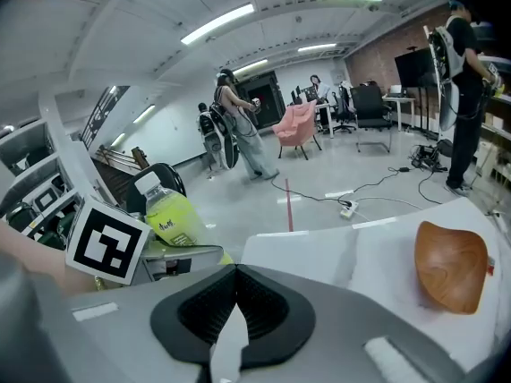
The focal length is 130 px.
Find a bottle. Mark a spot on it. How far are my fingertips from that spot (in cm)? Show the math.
Where the fingertips would meet: at (229, 261), depth ≈ 10.7 cm
Bottle: at (170, 213), depth ≈ 16.0 cm
Forward = object depth - fingertip depth = 16.0 - 10.7 = 5.3 cm
Right of the fingertips ≈ -7.8 cm
Down from the fingertips ≈ -3.3 cm
Distance = √(forward² + right² + down²) = √(5.3² + (-7.8)² + (-3.3)²) = 10.0 cm
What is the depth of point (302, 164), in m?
1.872
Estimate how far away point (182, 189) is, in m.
0.396
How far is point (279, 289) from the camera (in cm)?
7.7
